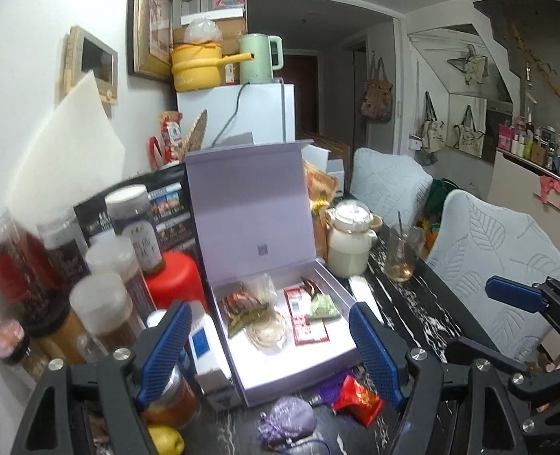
Question: which of the open lilac box near [334, 358] and the red packet near [357, 399] does the camera see from farther away
Answer: the open lilac box

Question: Nearer to camera: the white-blue carton near [206, 348], or the point at [347, 125]?
Answer: the white-blue carton near [206, 348]

Question: Distance from camera to the lilac drawstring pouch near [287, 417]: does it exceed 500 mm? Answer yes or no.
Answer: no

Question: Find which of the point at [187, 121] and the point at [305, 442] lies farther from the camera.
Answer: the point at [187, 121]

Question: Is the point at [373, 92] or the point at [197, 407] the nearer one?
Answer: the point at [197, 407]

